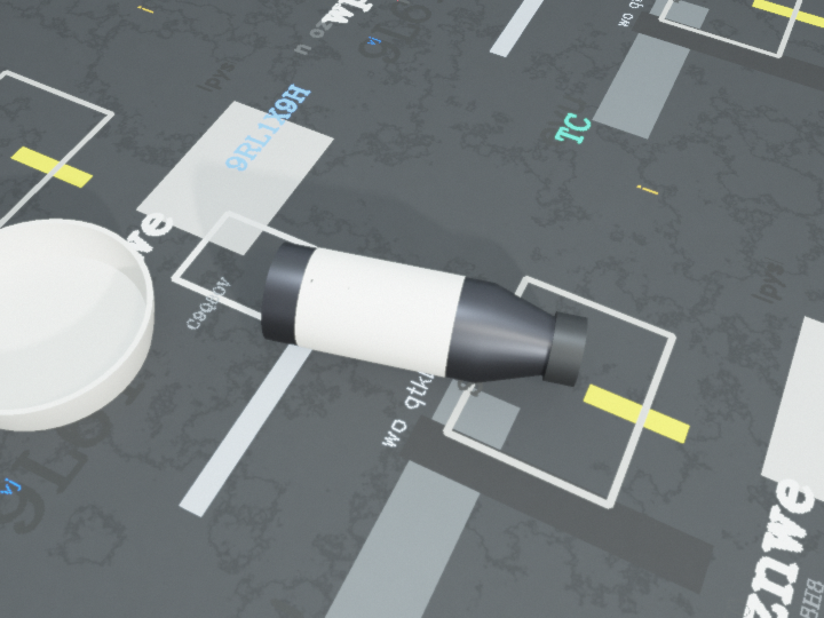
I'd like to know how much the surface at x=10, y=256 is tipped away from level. roughly 76 deg
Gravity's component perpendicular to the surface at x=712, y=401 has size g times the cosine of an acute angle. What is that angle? roughly 0 deg
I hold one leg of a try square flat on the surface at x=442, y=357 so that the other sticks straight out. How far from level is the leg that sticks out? roughly 18 deg
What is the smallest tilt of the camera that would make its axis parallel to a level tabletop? roughly 55 deg
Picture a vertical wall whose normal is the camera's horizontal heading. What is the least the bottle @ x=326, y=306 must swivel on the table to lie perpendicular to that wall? roughly 80 deg
